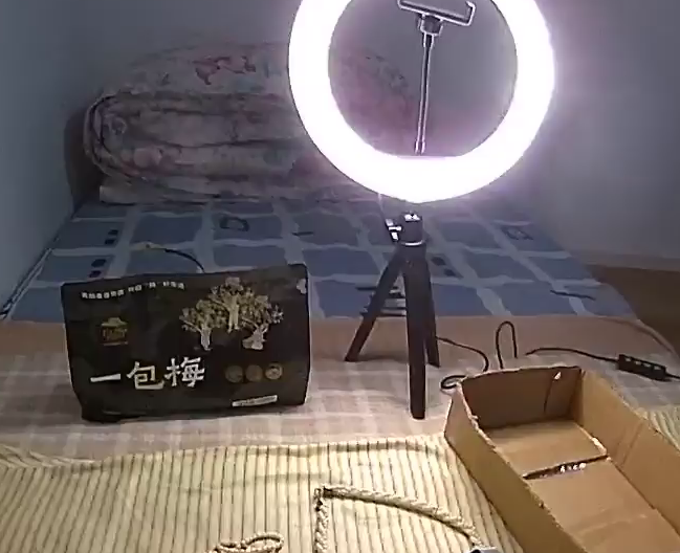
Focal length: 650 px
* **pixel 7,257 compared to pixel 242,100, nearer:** Pixel 7,257
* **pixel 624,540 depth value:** 488 mm
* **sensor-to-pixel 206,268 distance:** 1022 mm
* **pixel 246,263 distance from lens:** 1050 mm
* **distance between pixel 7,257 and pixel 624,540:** 905 mm
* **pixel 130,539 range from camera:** 452 mm
